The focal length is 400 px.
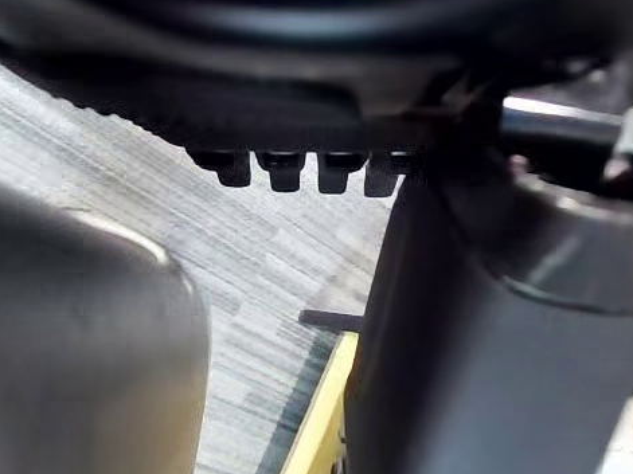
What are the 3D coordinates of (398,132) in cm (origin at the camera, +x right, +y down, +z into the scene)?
(1.2, -1.5, 5.7)

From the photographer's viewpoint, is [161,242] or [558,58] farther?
[161,242]

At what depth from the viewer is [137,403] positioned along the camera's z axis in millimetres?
152

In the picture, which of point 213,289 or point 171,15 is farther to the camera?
point 213,289

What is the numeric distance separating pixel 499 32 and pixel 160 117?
4.8cm

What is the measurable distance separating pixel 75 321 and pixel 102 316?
0.036 meters

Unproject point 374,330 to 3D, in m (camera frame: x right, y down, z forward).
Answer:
(0.009, 0.014, 0.062)

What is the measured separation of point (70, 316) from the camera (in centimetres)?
16.8

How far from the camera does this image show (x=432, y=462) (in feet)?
0.156

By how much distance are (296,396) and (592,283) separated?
0.644 metres

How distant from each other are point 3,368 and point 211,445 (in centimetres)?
50.9

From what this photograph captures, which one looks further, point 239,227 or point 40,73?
point 239,227

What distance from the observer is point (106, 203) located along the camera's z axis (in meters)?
0.507

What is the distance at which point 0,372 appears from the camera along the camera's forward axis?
12.8 cm

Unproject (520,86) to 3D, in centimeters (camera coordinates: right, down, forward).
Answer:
(2.3, -1.7, 4.5)

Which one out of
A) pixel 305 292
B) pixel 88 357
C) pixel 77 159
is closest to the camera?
pixel 88 357

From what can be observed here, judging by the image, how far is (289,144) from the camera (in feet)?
0.214

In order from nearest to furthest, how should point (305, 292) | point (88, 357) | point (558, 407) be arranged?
point (558, 407) → point (88, 357) → point (305, 292)

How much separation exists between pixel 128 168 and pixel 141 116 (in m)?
0.511

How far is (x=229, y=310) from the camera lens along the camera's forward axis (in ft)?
1.914

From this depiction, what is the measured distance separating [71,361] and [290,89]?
0.158 m

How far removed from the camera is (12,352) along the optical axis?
0.442ft

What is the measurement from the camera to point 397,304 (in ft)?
0.178
